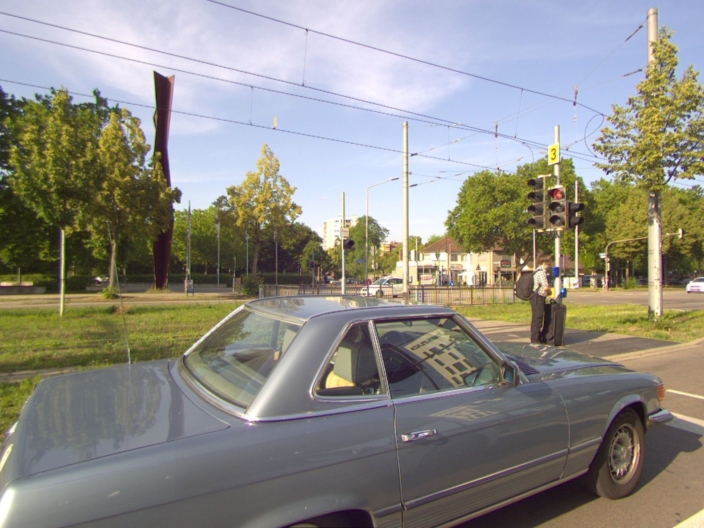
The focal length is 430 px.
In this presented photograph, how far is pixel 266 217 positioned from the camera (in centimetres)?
3511

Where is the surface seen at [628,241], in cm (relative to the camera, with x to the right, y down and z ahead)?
(3347, -262, 5413)

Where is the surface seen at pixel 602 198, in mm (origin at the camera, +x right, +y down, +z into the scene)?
(39010, -9852, 69573)

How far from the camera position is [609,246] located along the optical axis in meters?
57.0

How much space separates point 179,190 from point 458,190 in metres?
44.2

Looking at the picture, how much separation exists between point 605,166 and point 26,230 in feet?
120

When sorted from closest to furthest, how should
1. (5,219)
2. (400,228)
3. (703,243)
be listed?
(400,228), (5,219), (703,243)

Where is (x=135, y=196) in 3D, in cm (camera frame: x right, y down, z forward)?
(-1273, -381, 2492)

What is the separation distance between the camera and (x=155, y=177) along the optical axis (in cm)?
2622

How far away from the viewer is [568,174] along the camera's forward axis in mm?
61394

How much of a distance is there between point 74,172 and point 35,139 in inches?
65.0

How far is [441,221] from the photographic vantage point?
6138 cm

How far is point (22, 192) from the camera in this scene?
1214 centimetres

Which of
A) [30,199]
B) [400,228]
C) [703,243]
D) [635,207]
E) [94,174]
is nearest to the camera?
[30,199]

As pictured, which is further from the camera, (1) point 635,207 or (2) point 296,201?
(1) point 635,207

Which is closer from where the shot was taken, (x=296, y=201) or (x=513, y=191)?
(x=296, y=201)

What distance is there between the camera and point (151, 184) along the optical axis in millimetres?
26723

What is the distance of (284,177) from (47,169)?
72.5ft

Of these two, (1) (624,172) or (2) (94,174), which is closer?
(1) (624,172)

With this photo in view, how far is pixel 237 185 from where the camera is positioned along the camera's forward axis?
31.5 meters

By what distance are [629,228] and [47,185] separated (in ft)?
190

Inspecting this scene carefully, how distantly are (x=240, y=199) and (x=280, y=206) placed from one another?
9.44 feet

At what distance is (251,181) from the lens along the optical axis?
31531mm
